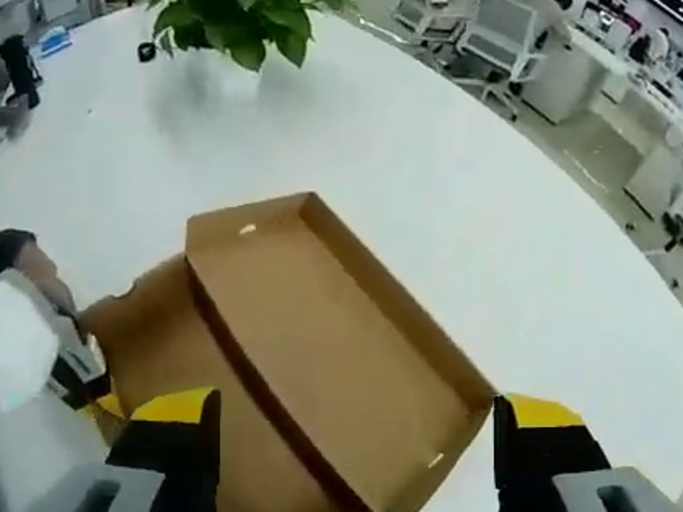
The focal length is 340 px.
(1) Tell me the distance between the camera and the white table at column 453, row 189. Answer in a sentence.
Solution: The white table at column 453, row 189 sits about 53.7 cm away.
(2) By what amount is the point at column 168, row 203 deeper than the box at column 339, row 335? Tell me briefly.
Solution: Looks like 13.4 cm.
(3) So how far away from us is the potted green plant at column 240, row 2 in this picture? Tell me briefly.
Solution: 34.4 cm.
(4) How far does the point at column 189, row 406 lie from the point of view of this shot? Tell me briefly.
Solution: Roughly 9.1 cm.
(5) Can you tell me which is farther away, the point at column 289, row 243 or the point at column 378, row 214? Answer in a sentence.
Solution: The point at column 378, row 214 sits farther back.
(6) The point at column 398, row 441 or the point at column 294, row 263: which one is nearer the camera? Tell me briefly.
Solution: Closer: the point at column 398, row 441
